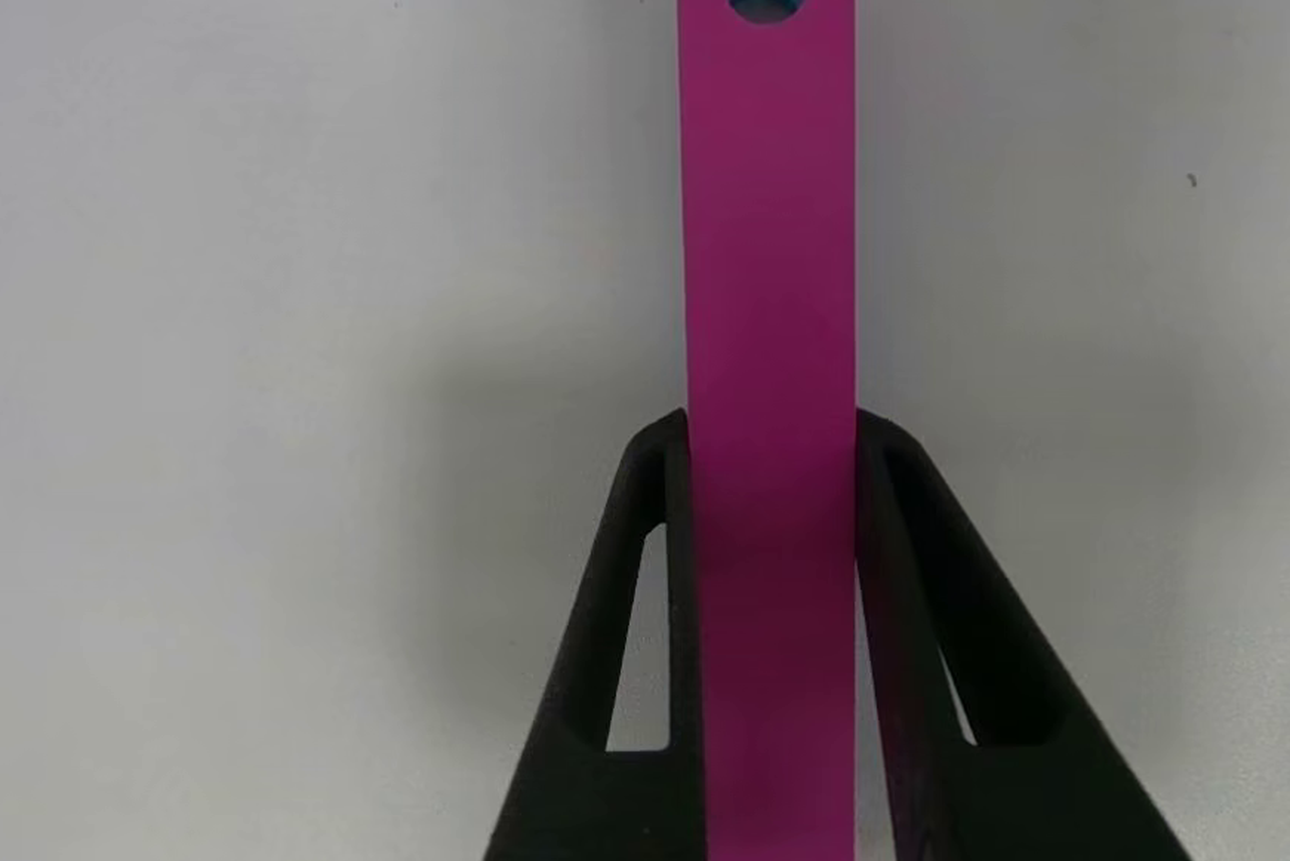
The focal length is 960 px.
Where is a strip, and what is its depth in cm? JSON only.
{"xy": [766, 258], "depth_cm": 10.4}
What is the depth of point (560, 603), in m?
0.135
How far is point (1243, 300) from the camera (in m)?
0.119
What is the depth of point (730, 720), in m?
0.117
